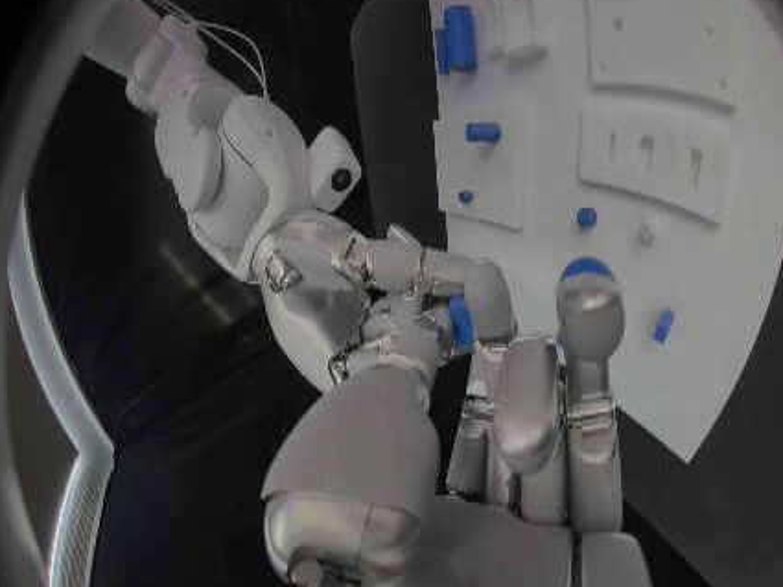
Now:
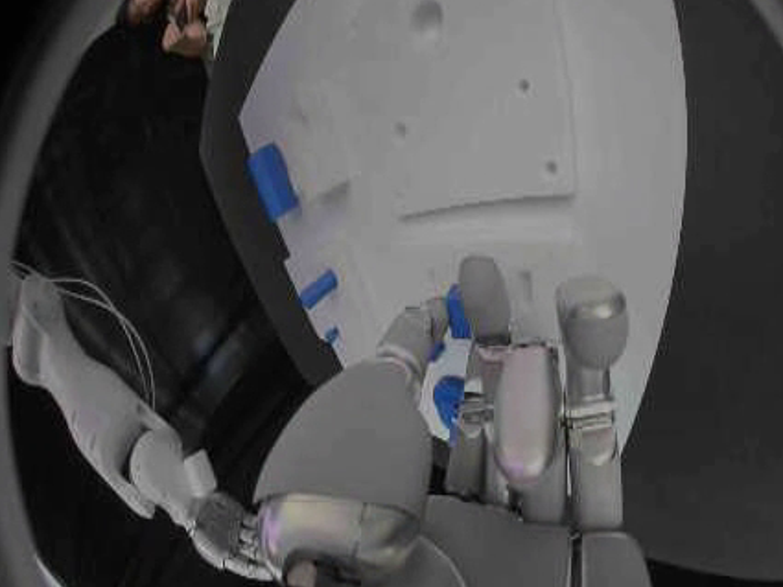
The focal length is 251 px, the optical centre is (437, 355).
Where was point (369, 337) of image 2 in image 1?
[513, 202]
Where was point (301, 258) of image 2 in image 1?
[457, 119]
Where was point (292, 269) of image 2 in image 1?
[440, 130]
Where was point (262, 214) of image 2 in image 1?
[415, 84]
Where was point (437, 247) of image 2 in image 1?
[624, 116]
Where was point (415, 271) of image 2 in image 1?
[595, 135]
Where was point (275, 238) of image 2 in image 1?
[423, 108]
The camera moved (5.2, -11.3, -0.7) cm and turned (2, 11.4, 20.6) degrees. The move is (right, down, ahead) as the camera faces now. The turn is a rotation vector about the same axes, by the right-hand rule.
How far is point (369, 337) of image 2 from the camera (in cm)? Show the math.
Same point in image 1: (513, 202)
Lens distortion: too large to triangulate
Estimated depth ≈ 24.9 cm
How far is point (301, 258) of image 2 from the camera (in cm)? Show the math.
Same point in image 1: (457, 119)
Lens distortion: too large to triangulate
Estimated depth ≈ 25.5 cm
